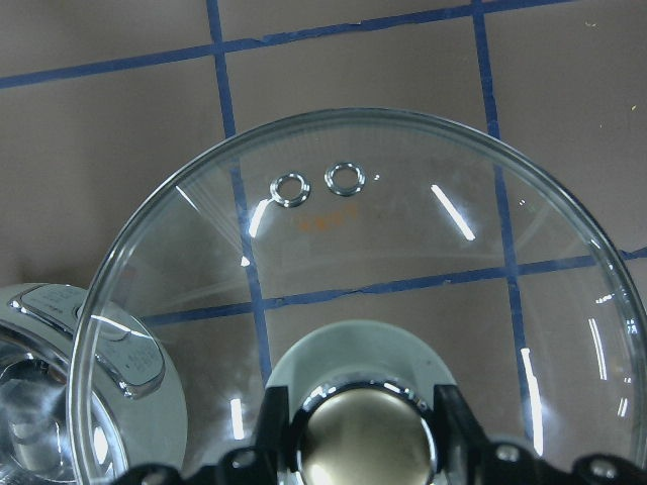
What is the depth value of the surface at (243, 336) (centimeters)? Approx. 41.7 centimeters
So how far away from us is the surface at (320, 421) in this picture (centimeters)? Approx. 13.2 centimeters
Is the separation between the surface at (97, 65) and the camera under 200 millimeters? Nope
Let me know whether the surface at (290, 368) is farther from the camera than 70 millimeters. Yep
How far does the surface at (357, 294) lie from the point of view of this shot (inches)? Approx. 17.0 inches
